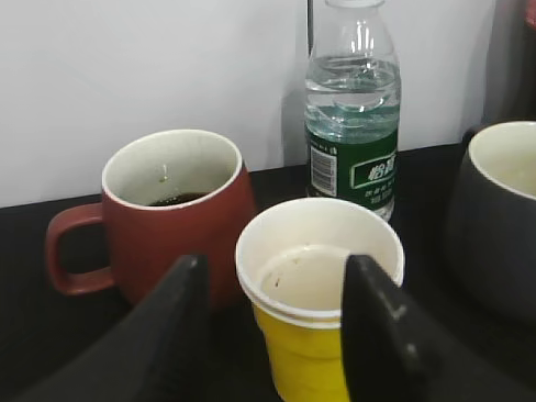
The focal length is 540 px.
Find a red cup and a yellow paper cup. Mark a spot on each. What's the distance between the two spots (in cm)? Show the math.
Red cup: pixel (170, 164), depth ≈ 32.2 cm
Yellow paper cup: pixel (302, 334), depth ≈ 21.4 cm
Difference in the image plane ≈ 9.5 cm
Depth difference = 32.2 - 21.4 = 10.8 cm
Straight-line distance = √(difference in the image plane² + depth difference²) = √(9.5² + 10.8²) = 14.4 cm
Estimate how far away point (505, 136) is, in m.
0.309
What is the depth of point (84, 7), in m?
0.353
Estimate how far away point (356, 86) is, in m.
0.307
